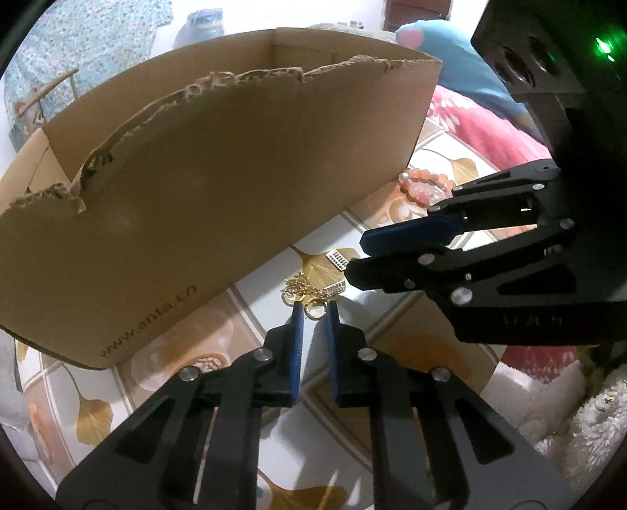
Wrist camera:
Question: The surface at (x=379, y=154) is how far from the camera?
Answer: Roughly 6.0 inches from the viewpoint.

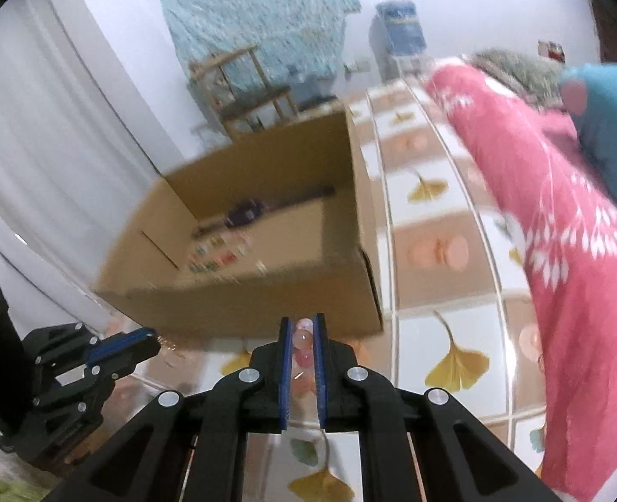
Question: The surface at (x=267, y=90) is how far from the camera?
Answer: Roughly 49.3 inches from the viewpoint.

